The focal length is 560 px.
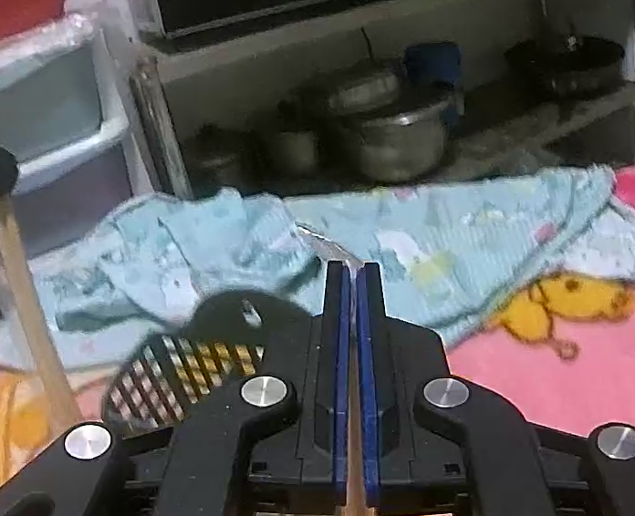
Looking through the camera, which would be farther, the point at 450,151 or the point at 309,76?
the point at 309,76

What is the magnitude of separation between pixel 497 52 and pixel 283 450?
1566 millimetres

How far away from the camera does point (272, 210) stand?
2.057 feet

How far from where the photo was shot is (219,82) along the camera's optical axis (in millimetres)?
1184

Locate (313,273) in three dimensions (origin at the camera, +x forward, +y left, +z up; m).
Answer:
(0.576, 0.004, -0.016)

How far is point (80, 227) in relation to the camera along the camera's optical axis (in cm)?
88.7

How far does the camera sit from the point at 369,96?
1049mm

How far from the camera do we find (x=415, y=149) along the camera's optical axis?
1024mm

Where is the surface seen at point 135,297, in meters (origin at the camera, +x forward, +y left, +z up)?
(0.589, 0.197, -0.048)

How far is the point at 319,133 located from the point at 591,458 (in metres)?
1.103

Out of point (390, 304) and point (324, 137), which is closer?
point (390, 304)

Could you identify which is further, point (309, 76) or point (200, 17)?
point (309, 76)

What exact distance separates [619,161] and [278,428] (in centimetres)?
158.9

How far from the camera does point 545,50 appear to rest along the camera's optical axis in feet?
4.324

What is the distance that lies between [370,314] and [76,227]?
0.883 metres

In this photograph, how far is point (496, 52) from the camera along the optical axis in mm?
1437

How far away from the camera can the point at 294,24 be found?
812mm

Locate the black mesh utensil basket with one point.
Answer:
[174, 365]
